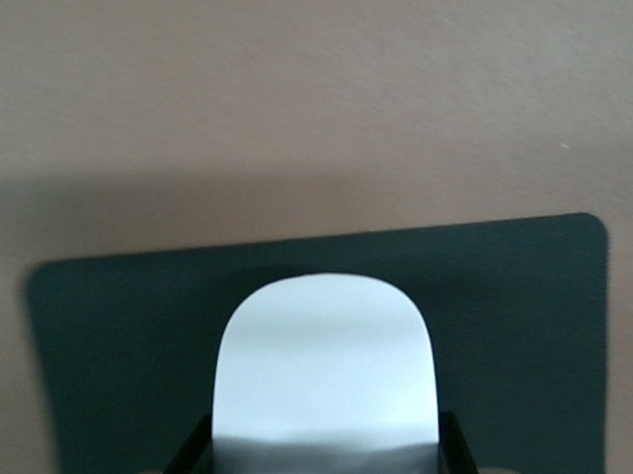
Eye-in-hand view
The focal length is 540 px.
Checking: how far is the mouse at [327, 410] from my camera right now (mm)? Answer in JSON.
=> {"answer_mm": 140}
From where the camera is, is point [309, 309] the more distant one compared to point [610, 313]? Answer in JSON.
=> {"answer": false}
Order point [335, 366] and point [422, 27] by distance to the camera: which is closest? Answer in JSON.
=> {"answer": "point [335, 366]"}
